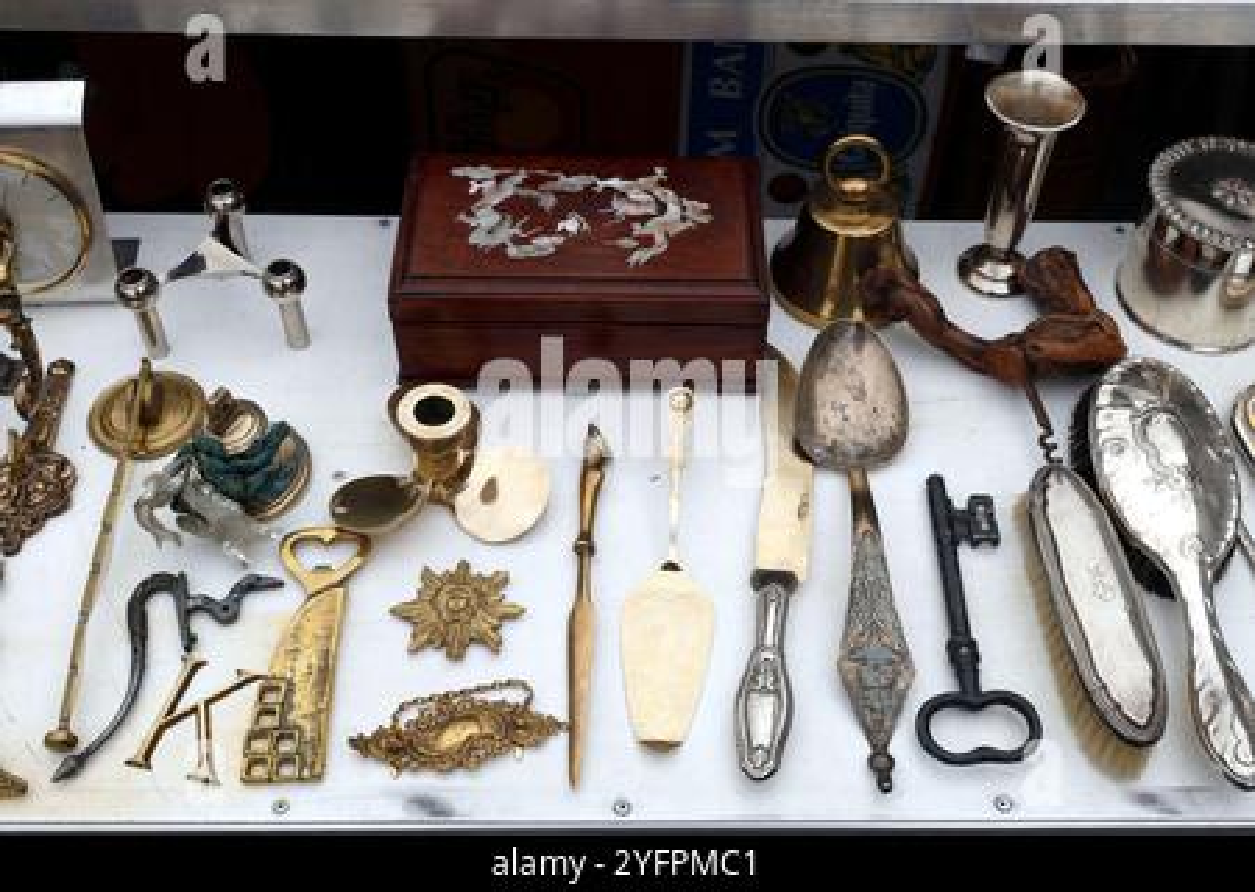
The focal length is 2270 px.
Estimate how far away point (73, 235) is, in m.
1.201
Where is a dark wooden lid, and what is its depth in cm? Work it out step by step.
Pixel: (584, 260)
Endpoints: (394, 257), (762, 249)
Apparent size = sqrt((762 - 394)^2 + (257 - 249)^2) = 368 px
Physical size ≈ 18.7 cm
Depth = focal length * physical size / apparent size = 2270 * 18.7 / 368 = 115.4 cm
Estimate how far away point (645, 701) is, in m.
1.065
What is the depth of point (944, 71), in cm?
145.0
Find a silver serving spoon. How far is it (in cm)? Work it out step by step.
Pixel: (857, 444)
Endpoints: (846, 321), (885, 790)
Apparent size = sqrt((885 - 846)^2 + (790 - 321)^2) = 471 px
Physical size ≈ 24.1 cm
Depth = focal length * physical size / apparent size = 2270 * 24.1 / 471 = 116.2 cm
